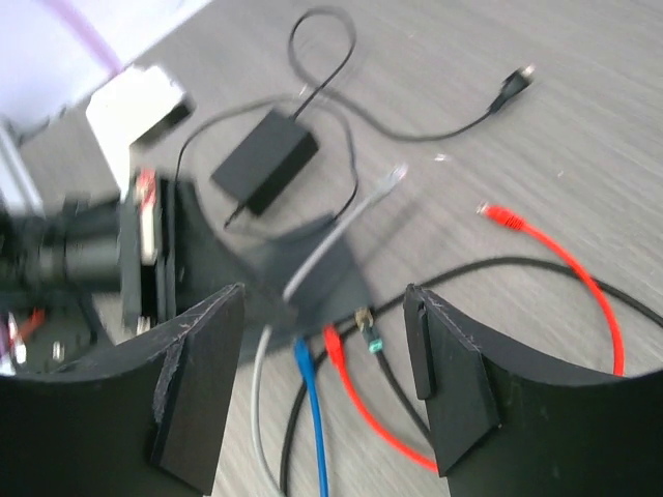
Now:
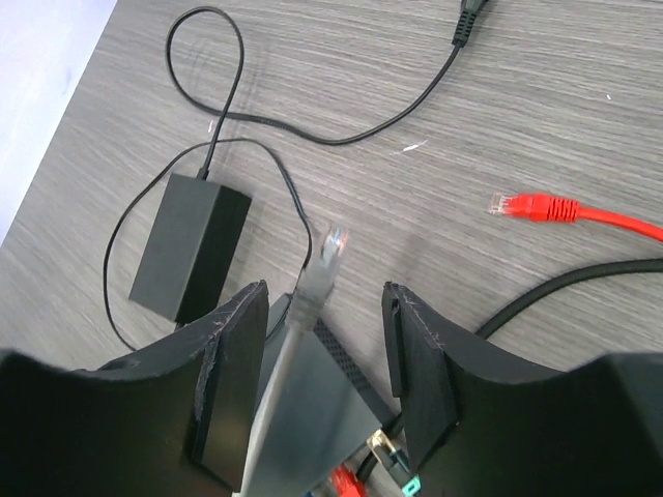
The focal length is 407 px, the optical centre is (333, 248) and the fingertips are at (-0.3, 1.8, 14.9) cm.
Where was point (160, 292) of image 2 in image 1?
[237, 181]
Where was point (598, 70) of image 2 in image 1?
[559, 158]
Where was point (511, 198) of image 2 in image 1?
[489, 207]
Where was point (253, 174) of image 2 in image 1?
[326, 133]
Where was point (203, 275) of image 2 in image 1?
[270, 185]
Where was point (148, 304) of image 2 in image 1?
[225, 186]
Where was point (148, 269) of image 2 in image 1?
[233, 164]
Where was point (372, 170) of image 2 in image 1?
[411, 162]
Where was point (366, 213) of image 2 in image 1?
[398, 186]
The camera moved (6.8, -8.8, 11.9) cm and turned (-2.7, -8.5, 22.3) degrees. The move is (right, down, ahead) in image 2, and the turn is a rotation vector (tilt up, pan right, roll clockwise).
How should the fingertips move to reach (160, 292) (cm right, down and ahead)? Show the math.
Match in image 1: (237, 181)
Lens distortion: small
Without the rotation = (237, 181) rotated by (2.7, 8.5, -22.3) degrees = (276, 193)
Disparity in x = 276 - 160 = 116 px
Pixels from centre = 276 - 333 = -57 px
Depth = (focal length × move right - pixels from centre × move ahead) / disparity = (407 × 6.8 - (-57) × 11.9) / 116 = (2767.6 - (-678.3)) / 116 = 3445.9 / 116 = 29.7 cm
Right of the camera = (x - centre x) × depth / focal length = (160 - 333) × 29.7 / 407 = -12.6 cm
Down from the camera = (y - centre y) × depth / focal length = (292 - 248) × 29.7 / 407 = 3.2 cm
From the fingertips = (right, down, depth) - fingertips = (-12.6, 3.2, 29.7) - (-0.3, 1.8, 14.9) = (-12.3, 1.4, 14.8) cm
Would the fingertips close on that exact spot? no
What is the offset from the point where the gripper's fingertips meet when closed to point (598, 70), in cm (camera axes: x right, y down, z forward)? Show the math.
Match in image 1: (559, 158)
Lens distortion: small
Without the rotation = (559, 158) rotated by (2.7, 8.5, -22.3) degrees = (586, 28)
Disparity in y = 28 - 70 = -42 px
Pixels from centre = 28 - 248 = -220 px
Depth = (focal length × move down - pixels from centre × move ahead) / disparity = (407 × (-8.8) - (-220) × 11.9) / (-42) = (-3581.6 - (-2618)) / (-42) = -963.6 / (-42) = 22.9 cm
Right of the camera ≈ 15.1 cm
Down from the camera ≈ -10.1 cm
From the fingertips = (right, down, depth) - fingertips = (15.1, -10.1, 22.9) - (-0.3, 1.8, 14.9) = (15.4, -11.9, 8.0) cm
Would the fingertips close on that exact spot? no
